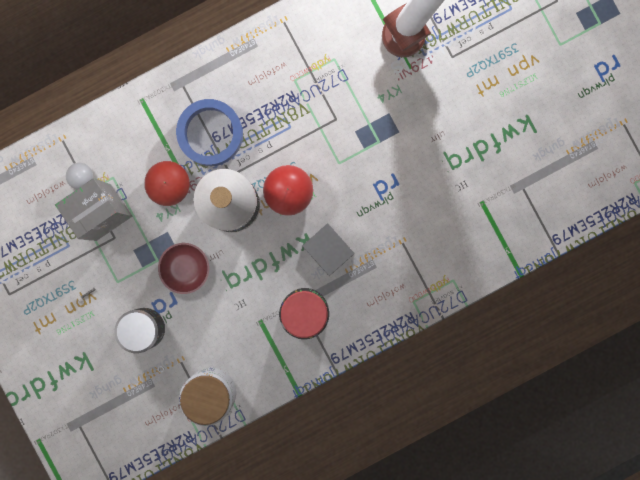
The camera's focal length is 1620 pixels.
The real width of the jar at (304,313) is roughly 0.07 m.
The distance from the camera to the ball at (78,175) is 2.53 m.
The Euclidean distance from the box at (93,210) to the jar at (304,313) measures 0.35 m.
